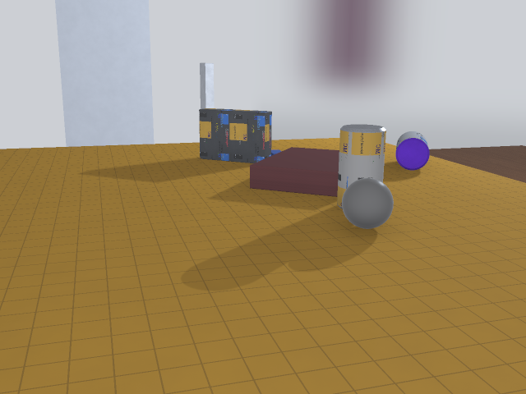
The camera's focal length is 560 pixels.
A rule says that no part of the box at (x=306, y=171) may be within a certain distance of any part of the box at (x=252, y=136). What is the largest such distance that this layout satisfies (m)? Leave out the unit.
0.058

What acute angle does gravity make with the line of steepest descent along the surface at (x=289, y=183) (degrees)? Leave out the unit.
0

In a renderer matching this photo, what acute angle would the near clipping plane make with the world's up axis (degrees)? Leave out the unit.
14

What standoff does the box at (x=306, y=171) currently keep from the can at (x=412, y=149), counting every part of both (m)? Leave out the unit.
0.067

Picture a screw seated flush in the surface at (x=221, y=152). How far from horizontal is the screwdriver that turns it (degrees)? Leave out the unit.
0

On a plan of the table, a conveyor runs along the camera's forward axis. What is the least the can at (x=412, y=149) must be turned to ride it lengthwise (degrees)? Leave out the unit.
14

